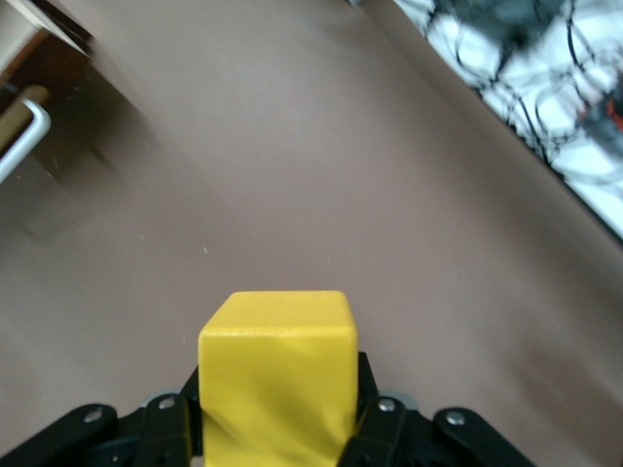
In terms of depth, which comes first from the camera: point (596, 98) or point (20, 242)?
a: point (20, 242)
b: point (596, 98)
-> b
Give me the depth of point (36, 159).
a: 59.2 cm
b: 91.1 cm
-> a
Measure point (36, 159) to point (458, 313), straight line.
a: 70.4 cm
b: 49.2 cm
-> a
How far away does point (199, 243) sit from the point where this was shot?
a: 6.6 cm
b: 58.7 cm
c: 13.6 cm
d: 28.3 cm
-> b
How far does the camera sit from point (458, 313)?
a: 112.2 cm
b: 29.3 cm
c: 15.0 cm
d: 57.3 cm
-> d
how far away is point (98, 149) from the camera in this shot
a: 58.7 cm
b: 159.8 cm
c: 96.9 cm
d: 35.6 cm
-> a
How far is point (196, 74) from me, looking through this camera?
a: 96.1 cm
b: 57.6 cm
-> b
